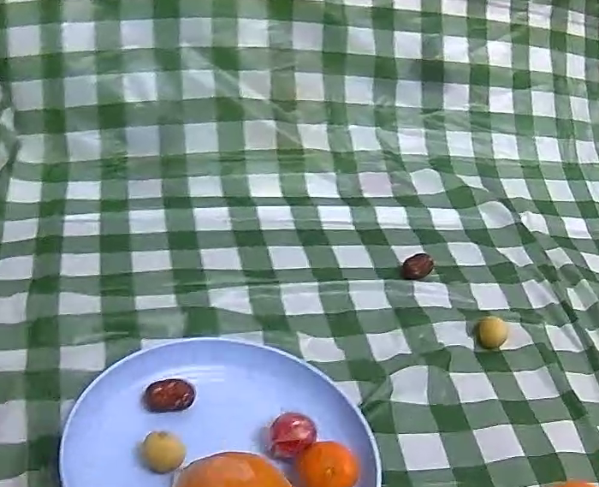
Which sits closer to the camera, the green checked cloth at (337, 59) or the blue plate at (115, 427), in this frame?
The blue plate
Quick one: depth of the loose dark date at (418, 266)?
Approximately 56.9 cm
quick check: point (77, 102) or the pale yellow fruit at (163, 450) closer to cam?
The pale yellow fruit at (163, 450)
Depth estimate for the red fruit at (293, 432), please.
Approximately 38.3 cm
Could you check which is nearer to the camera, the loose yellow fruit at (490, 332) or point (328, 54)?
The loose yellow fruit at (490, 332)
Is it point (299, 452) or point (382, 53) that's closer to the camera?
Point (299, 452)
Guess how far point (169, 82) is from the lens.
Approximately 63.7 cm
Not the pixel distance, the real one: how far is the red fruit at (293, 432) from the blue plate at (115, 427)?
Approximately 11.5 cm
